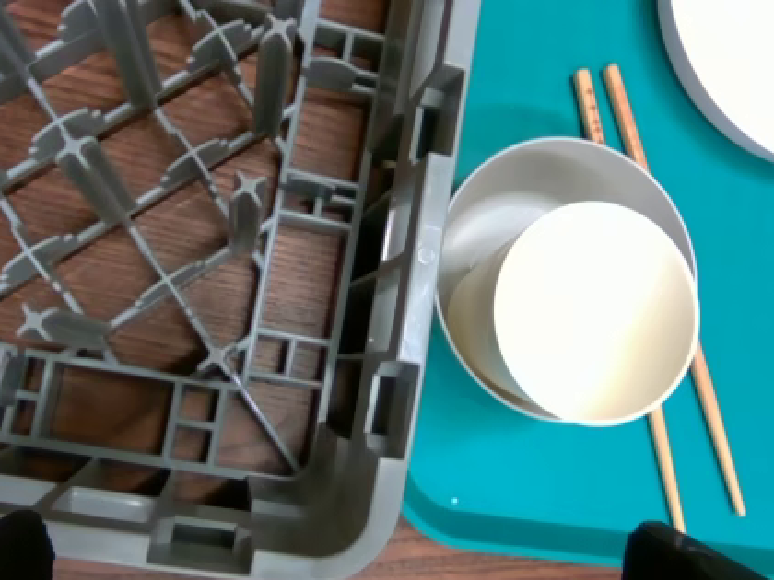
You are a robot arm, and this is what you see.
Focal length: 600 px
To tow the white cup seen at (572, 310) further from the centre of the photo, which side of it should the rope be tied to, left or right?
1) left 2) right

2

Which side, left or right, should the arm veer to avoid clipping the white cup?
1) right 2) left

2

